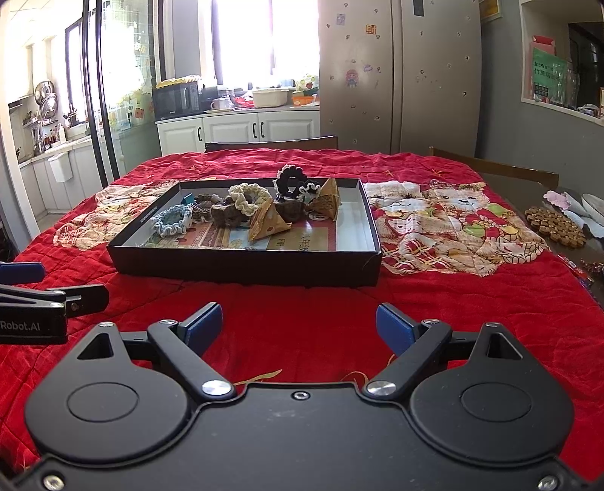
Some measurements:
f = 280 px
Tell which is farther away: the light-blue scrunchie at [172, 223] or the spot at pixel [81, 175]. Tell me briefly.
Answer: The spot at pixel [81, 175], I'd say.
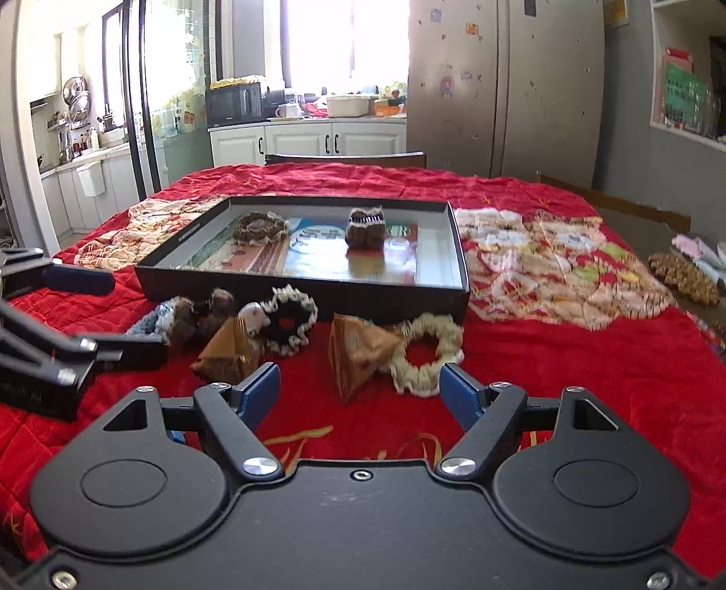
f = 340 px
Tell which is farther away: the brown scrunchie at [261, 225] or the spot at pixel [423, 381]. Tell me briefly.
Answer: The brown scrunchie at [261, 225], I'd say.
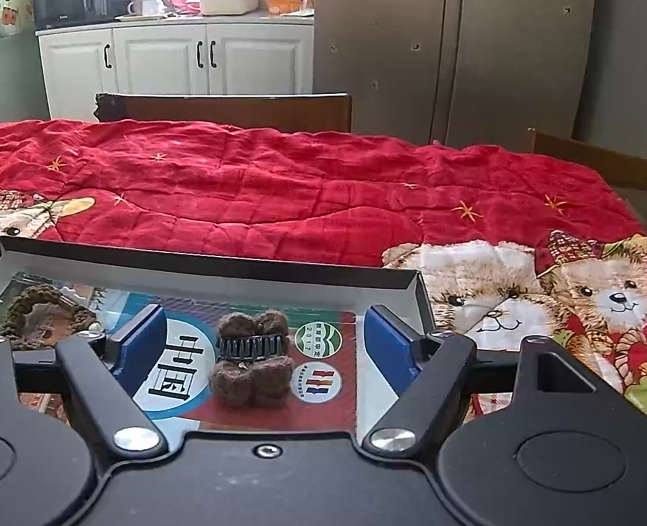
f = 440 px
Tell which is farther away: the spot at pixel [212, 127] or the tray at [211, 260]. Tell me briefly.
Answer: The spot at pixel [212, 127], I'd say.
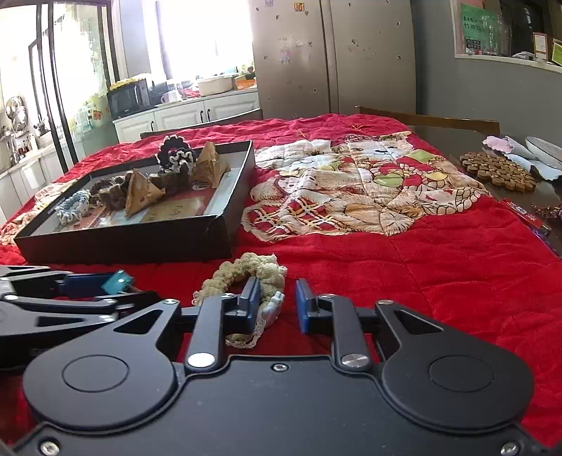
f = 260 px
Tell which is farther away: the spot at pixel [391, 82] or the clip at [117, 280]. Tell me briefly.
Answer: The spot at pixel [391, 82], I'd say.
